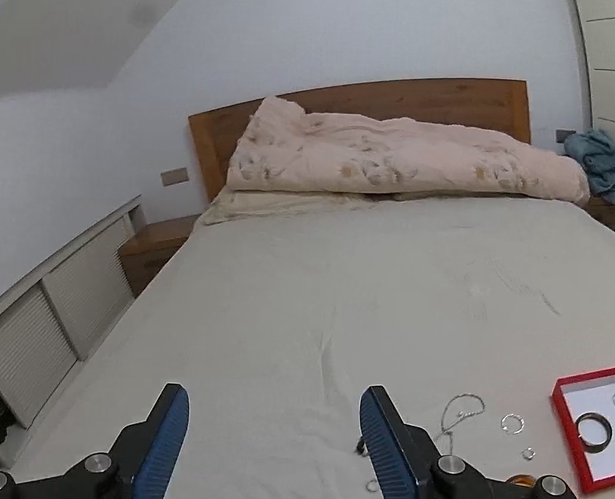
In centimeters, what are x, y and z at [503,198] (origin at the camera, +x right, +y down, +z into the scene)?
(83.1, -23.8, 140.0)

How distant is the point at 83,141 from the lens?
1541mm

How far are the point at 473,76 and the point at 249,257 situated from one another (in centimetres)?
151.9

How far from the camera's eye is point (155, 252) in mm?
1797

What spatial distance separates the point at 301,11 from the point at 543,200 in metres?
1.447

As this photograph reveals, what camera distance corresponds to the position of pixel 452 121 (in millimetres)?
1730

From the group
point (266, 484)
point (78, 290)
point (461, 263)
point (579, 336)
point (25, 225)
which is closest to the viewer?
point (266, 484)

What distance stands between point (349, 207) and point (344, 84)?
28.31 inches

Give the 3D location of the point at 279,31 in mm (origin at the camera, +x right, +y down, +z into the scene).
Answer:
(-117, -1140, 1662)

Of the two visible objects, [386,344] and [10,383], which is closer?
[386,344]

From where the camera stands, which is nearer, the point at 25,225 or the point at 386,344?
the point at 386,344

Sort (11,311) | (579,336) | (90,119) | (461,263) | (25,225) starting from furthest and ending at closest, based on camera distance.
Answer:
(90,119), (25,225), (11,311), (461,263), (579,336)

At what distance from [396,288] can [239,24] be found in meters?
1.600

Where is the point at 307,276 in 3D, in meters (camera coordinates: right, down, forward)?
(-0.001, 0.074, 1.010)

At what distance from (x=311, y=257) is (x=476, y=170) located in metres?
0.812

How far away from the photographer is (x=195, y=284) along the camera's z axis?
1.082m

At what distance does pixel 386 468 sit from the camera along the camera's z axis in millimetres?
80

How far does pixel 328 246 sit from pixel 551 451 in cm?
88.9

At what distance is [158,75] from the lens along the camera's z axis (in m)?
1.772

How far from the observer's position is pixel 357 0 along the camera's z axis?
156.6 cm

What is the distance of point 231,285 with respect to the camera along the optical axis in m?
1.030

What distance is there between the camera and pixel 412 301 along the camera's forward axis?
0.815 m

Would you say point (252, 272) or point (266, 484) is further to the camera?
point (252, 272)
